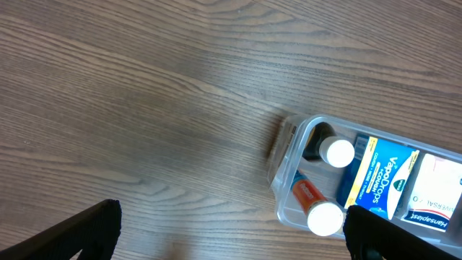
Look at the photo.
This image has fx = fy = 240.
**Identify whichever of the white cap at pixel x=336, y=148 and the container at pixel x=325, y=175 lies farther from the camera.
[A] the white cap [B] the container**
B

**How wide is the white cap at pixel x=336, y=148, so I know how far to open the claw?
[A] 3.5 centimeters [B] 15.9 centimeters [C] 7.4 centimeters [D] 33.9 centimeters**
A

